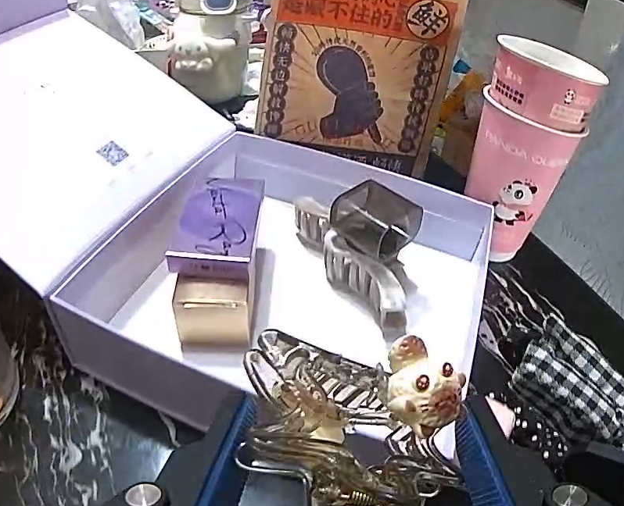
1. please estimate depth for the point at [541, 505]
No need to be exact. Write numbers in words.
Three inches.
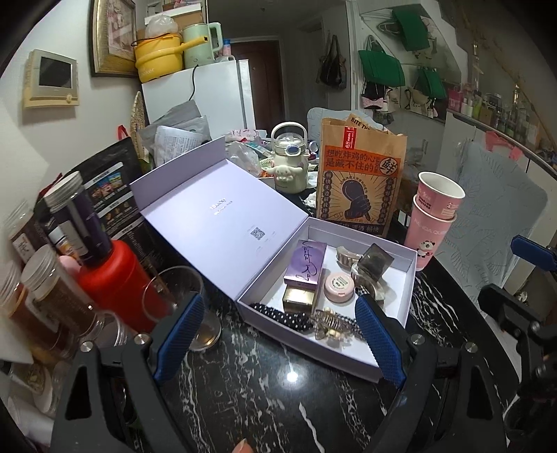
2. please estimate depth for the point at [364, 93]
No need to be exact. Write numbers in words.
Fifty-nine inches.
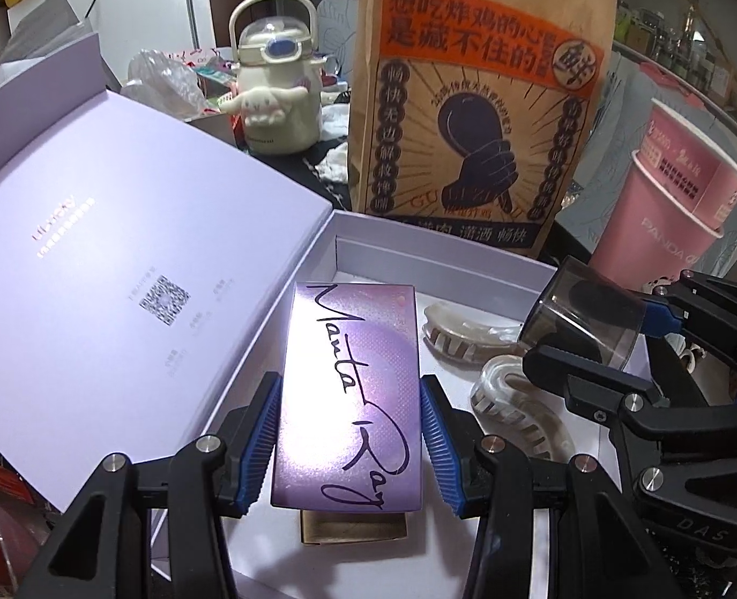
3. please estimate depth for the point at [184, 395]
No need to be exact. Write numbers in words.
Five inches.
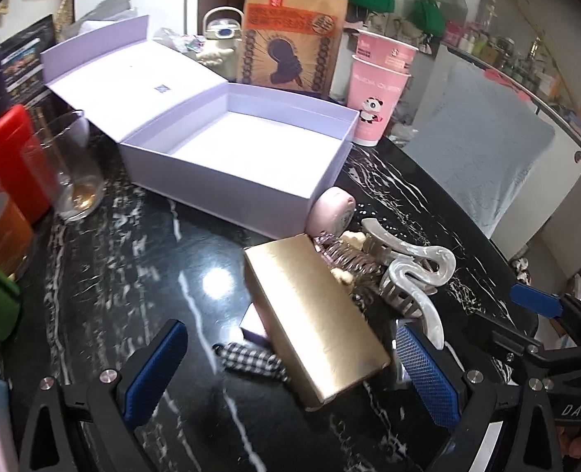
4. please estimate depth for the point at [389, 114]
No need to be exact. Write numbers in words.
Thirteen inches.
